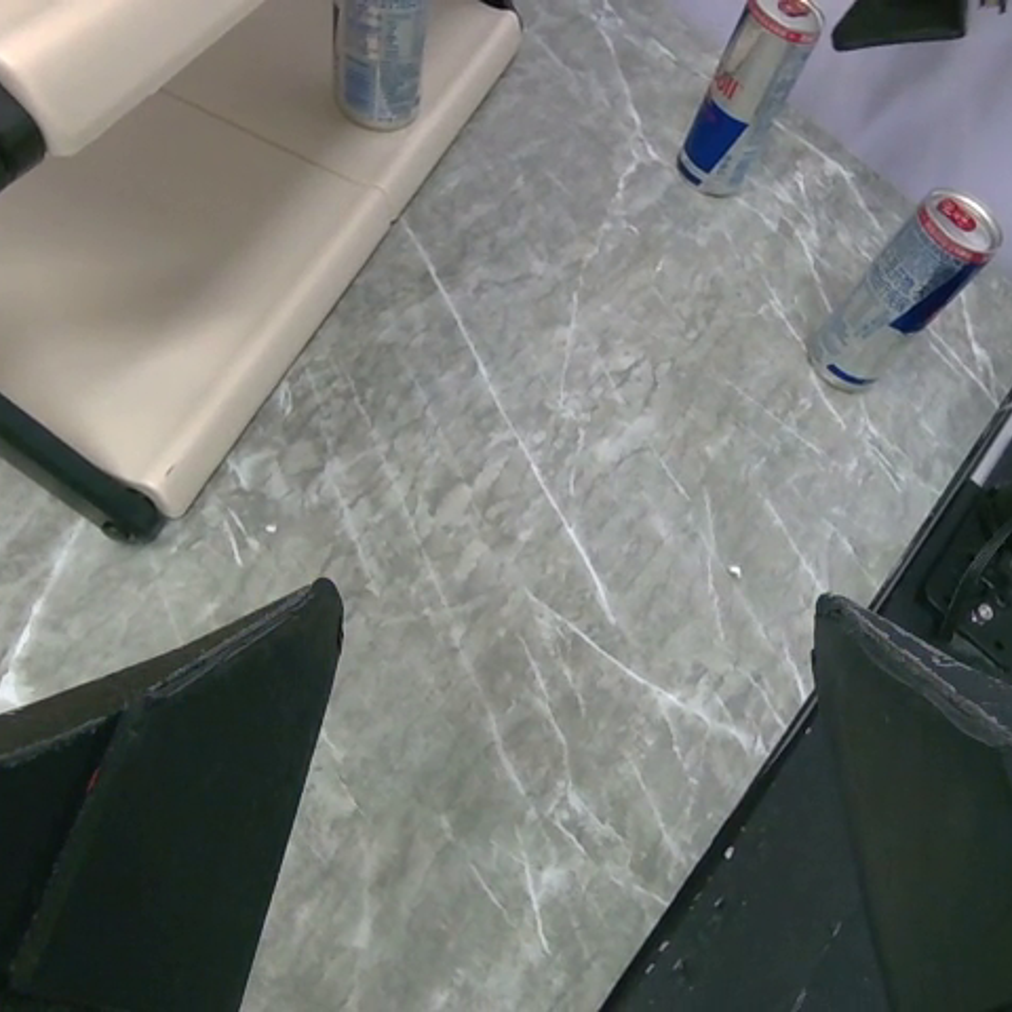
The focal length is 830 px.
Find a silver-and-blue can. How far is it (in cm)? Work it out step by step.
Position in the image: (378, 32)
Endpoints: (334, 65), (422, 65)
Apparent size = 422 - 334 = 88 px
Physical size ≈ 5.1 cm
Depth = focal length · physical size / apparent size = 830 · 5.1 / 88 = 48.1 cm
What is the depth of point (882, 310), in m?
0.505
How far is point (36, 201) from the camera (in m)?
0.411
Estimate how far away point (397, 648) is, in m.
0.387
